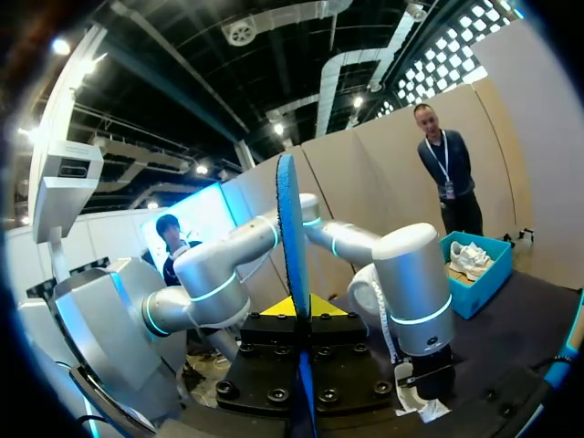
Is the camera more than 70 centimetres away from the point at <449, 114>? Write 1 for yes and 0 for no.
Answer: 1
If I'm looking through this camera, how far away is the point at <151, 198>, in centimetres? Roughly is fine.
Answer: 440 centimetres.
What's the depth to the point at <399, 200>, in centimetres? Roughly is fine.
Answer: 190 centimetres.
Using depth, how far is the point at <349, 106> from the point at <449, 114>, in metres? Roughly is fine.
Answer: 4.59 metres.
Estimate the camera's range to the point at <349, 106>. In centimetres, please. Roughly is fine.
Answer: 515 centimetres.
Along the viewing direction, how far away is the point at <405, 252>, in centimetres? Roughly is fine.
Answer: 19 centimetres.
